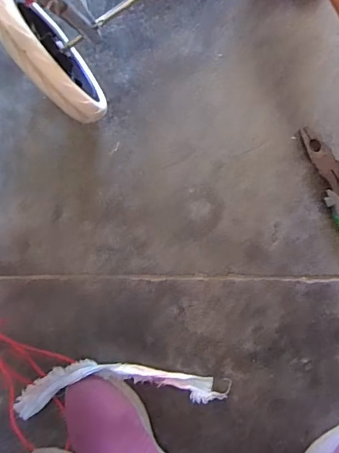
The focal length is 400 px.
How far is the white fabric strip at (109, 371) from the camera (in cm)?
50.4
